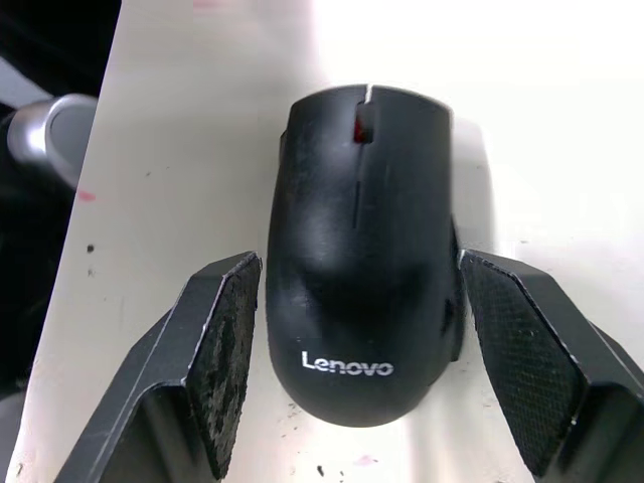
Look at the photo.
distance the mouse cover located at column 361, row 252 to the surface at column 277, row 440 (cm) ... 7.2
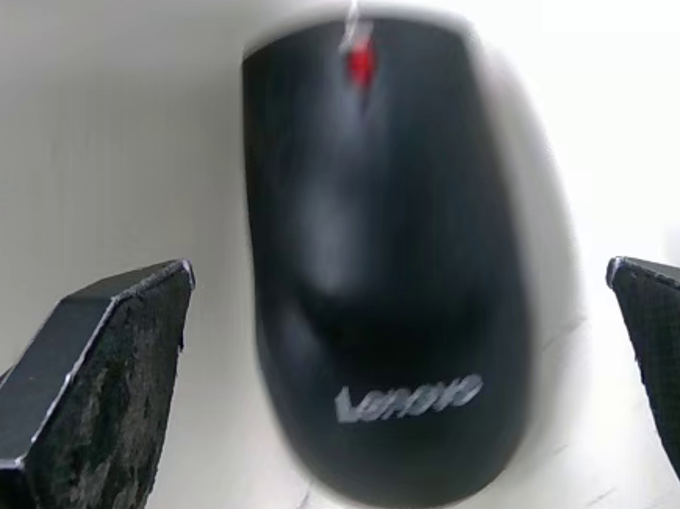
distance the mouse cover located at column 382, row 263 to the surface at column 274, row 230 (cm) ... 2.6
